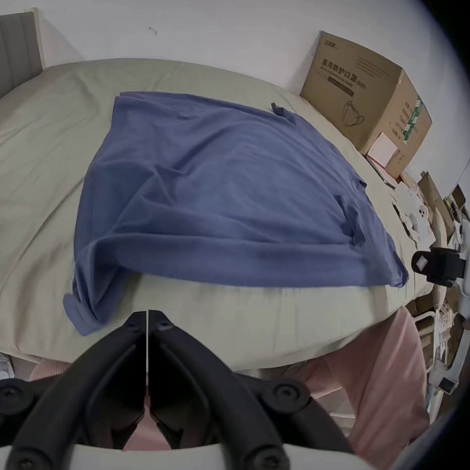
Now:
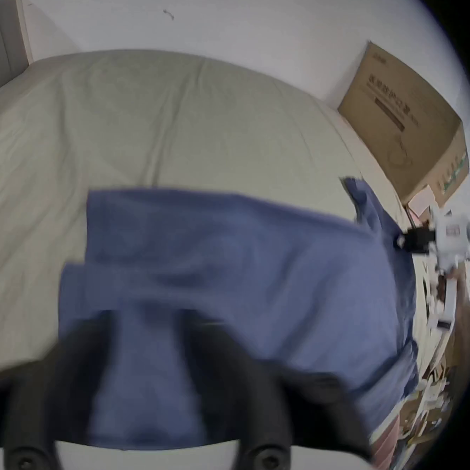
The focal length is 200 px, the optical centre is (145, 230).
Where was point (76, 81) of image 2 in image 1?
[88, 75]
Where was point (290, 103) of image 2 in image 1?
[245, 85]
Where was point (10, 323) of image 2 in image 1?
[61, 153]
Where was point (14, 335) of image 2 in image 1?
[63, 157]
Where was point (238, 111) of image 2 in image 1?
[198, 86]
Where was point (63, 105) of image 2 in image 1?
[83, 85]
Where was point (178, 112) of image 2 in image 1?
[157, 87]
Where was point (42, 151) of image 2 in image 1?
[76, 102]
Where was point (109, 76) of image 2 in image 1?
[111, 72]
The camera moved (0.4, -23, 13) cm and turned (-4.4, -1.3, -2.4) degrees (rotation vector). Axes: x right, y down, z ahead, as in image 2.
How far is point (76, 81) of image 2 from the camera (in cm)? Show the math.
Match in image 1: (88, 75)
Lens distortion: too large to triangulate
Depth by eye ≈ 38.1 cm
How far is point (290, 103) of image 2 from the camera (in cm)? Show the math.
Match in image 1: (245, 85)
Lens distortion: too large to triangulate
Depth by eye ≈ 42.1 cm
